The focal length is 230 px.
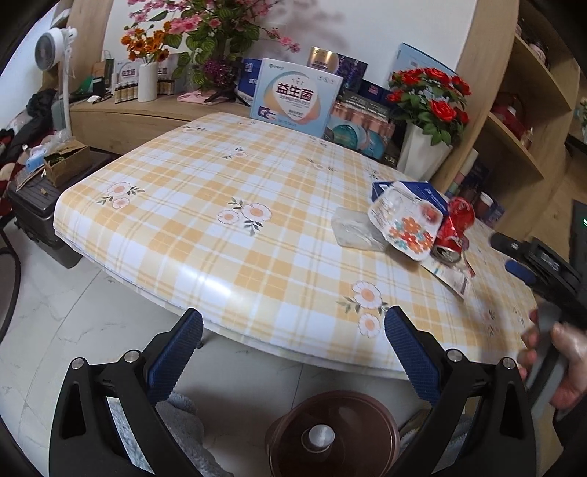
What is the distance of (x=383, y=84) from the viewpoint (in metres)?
0.728

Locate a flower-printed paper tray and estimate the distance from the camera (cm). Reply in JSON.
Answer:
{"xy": [407, 224], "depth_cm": 30.2}

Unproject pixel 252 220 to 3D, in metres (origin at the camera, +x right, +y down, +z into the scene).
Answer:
(-0.048, -0.029, 0.276)

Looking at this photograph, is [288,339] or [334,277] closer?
[288,339]

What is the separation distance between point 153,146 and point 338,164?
403mm

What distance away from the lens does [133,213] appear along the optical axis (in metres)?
0.227

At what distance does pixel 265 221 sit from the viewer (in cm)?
28.1

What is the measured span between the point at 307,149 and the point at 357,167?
5.13 inches

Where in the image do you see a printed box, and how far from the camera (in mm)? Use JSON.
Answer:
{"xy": [297, 97], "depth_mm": 629}

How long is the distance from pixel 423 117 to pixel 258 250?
1.997ft

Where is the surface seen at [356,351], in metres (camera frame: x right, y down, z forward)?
(0.064, 0.106, 0.198)

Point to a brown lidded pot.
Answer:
(332,437)

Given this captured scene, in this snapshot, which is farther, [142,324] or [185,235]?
[142,324]

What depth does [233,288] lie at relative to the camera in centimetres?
20.5

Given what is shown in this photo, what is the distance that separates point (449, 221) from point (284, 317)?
0.266 metres

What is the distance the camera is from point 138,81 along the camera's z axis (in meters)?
0.677

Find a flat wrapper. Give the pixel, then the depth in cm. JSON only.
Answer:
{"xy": [455, 279], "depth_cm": 28.9}

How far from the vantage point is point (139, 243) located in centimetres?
20.5

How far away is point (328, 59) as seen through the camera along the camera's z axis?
0.597m

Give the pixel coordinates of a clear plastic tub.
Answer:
(352,229)

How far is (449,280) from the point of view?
0.938 feet

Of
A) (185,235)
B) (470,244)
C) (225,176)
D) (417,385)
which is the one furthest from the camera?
(470,244)

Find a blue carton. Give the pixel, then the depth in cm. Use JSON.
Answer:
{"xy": [415, 191], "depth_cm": 38.0}
